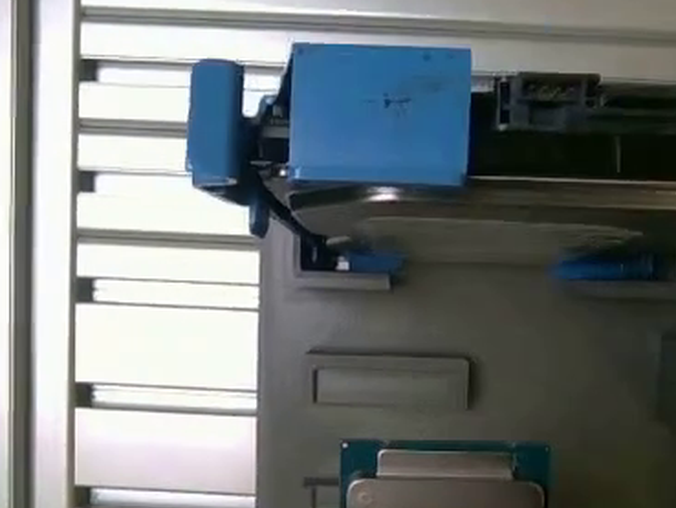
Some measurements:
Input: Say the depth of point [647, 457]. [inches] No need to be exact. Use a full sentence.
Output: Point [647, 457] is at a depth of 10 in.
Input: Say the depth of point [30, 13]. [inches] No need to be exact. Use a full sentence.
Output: Point [30, 13] is at a depth of 11 in.
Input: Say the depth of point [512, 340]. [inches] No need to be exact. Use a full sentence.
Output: Point [512, 340] is at a depth of 10 in.
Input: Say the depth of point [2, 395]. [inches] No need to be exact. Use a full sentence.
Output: Point [2, 395] is at a depth of 11 in.
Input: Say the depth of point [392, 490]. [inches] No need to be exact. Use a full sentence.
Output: Point [392, 490] is at a depth of 5 in.
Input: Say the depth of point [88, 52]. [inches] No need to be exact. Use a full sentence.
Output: Point [88, 52] is at a depth of 11 in.
